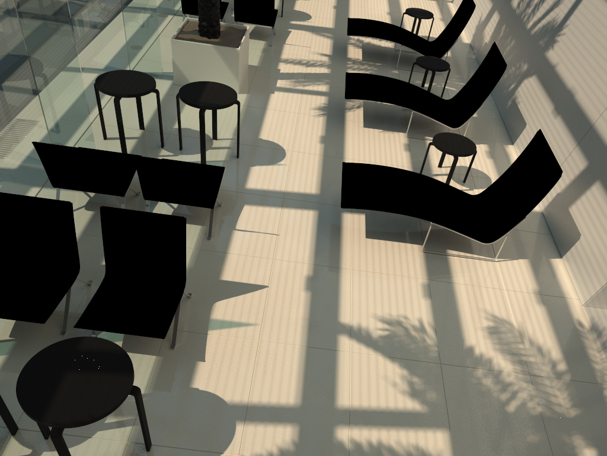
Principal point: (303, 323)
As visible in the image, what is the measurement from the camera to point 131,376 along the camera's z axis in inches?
128

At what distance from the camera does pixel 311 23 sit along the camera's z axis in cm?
1051

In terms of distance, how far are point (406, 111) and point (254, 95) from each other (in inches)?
94.5

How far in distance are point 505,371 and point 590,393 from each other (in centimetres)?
76

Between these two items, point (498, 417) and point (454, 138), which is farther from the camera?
point (454, 138)

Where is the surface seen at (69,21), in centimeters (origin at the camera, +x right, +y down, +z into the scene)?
(-222, -287, 490)

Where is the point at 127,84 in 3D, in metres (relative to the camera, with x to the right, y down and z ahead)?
(-2.05, -2.80, 6.03)

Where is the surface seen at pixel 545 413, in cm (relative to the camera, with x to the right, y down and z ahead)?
(206, 76, 440)

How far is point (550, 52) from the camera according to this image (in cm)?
746

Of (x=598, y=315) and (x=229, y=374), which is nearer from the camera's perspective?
(x=229, y=374)

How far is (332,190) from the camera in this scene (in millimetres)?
6376

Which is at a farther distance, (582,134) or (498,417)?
(582,134)

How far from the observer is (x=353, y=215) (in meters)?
6.06

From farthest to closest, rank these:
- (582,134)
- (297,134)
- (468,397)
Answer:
1. (297,134)
2. (582,134)
3. (468,397)

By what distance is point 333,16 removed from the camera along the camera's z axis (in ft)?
35.9

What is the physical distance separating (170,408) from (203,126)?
3550 mm

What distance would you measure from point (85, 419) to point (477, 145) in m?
6.82

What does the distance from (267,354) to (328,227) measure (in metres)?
2.01

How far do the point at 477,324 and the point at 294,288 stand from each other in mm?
1820

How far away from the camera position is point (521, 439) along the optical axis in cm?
419

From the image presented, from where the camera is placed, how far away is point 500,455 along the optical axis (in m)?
4.06

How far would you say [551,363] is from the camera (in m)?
4.80

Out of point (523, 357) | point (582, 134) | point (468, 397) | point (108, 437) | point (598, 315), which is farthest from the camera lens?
point (582, 134)
